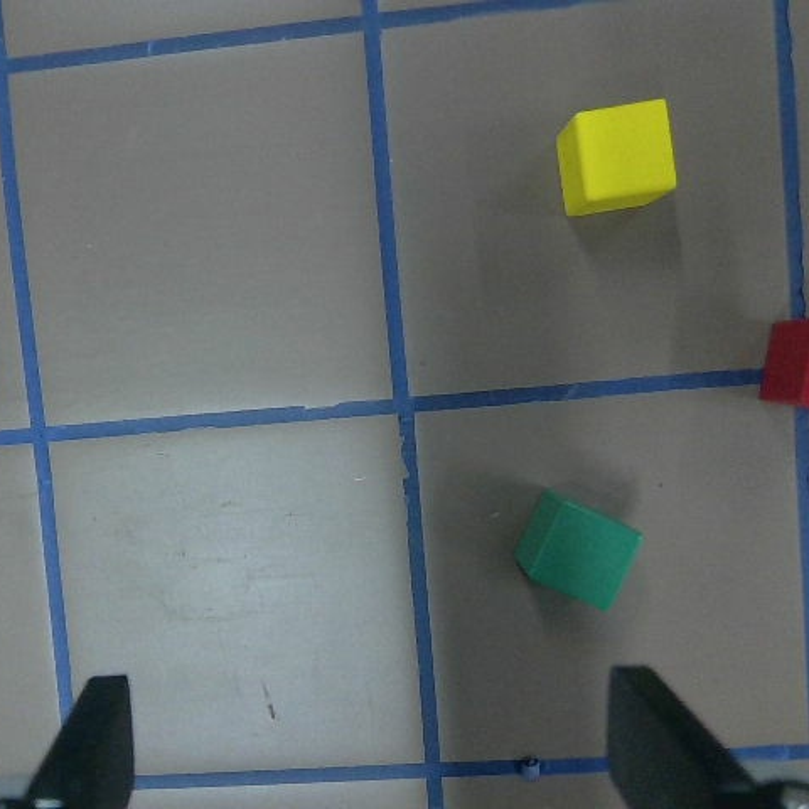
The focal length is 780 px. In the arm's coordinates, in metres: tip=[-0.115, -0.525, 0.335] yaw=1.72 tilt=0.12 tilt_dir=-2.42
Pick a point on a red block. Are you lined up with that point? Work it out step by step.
Red block: pixel (801, 354)
Spot straight below the gripper: (363, 492)
Offset right in the image ~ 0.245 m
Offset up in the image ~ 0.077 m
Image right, in the arm's axes = (cos(yaw), sin(yaw)) = (cos(1.72), sin(1.72)) = (-0.149, 0.989)
Image up, in the arm's axes = (-sin(yaw), cos(yaw)) = (-0.989, -0.149)
Move = offset right * image right + offset up * image up = 0.245 * (-0.149, 0.989) + 0.077 * (-0.989, -0.149) = (-0.113, 0.231) m
New position = tip + move = (-0.115, -0.525) + (-0.113, 0.231) = (-0.228, -0.294) m
Distance to move = sqrt((-0.113)**2 + 0.231**2) = 0.257 m
Lined up (within 0.02 m)? 0.257 >= 0.02, so no
